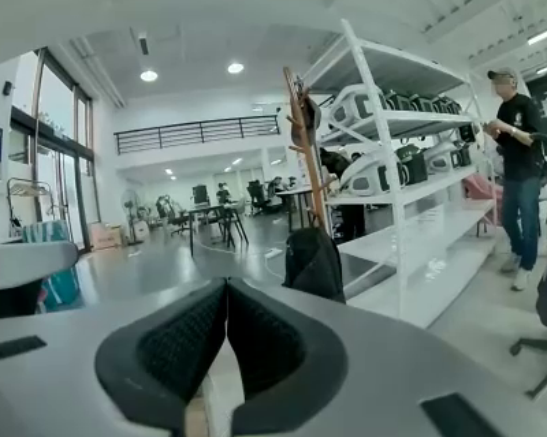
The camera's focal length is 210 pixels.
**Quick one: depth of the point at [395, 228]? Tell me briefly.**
Approximately 3.3 ft.

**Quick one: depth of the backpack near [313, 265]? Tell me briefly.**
Approximately 2.6 ft.

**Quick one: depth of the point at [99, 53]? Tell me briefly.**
Approximately 8.7 ft.

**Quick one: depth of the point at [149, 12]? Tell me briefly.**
Approximately 2.8 ft.

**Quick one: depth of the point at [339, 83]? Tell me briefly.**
Approximately 4.4 ft.

